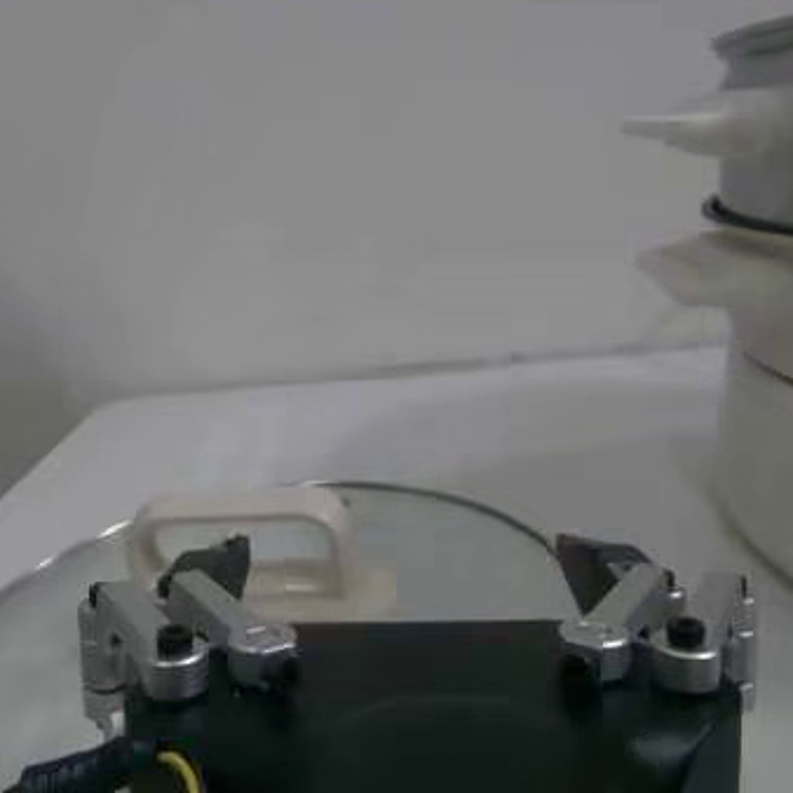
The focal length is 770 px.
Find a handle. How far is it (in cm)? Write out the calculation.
Location: (742, 123)
Endpoints: (720, 93), (724, 158)
Apparent size = sqrt((724 - 720)^2 + (158 - 93)^2) = 65 px
Actual size: about 2.4 cm
Depth = focal length * actual size / apparent size = 770 * 2.4 / 65 = 28.4 cm
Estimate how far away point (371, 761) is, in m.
0.125
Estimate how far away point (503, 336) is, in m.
0.641
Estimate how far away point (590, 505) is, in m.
0.403
